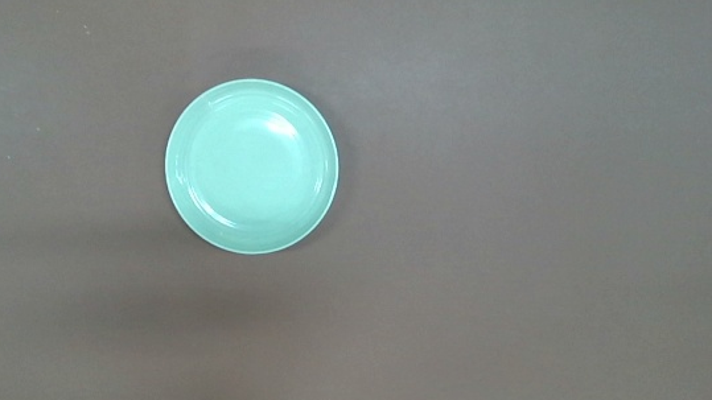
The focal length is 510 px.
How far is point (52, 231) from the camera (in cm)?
62.9
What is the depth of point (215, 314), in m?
0.643
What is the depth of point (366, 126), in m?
0.593
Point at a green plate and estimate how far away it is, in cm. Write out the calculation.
Pixel: (252, 161)
Opposite edges: (251, 79), (251, 254)
Span in pixels = 254 - 79 = 175 px
Real span: about 19.8 cm
Distance from the camera = focal length * real span / span in pixels = 510 * 19.8 / 175 = 57.7 cm
